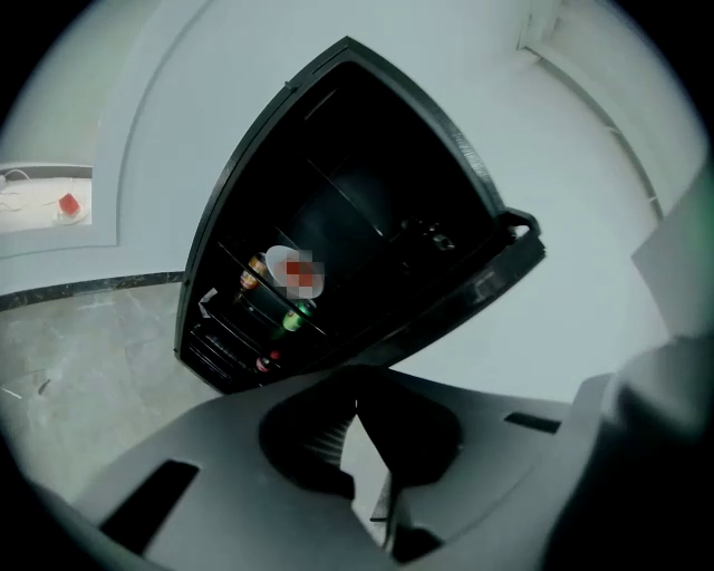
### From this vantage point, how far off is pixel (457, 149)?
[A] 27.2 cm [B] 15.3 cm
[B] 15.3 cm

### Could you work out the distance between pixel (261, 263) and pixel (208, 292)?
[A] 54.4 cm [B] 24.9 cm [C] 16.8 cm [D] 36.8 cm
[C] 16.8 cm

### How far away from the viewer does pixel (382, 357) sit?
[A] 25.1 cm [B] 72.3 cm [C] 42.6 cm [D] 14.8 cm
[A] 25.1 cm

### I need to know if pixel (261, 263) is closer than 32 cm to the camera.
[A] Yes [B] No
[B] No

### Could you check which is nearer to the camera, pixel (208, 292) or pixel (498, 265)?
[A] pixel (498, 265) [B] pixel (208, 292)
[A] pixel (498, 265)

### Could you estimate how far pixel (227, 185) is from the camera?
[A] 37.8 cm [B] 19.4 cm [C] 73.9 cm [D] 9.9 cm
[B] 19.4 cm

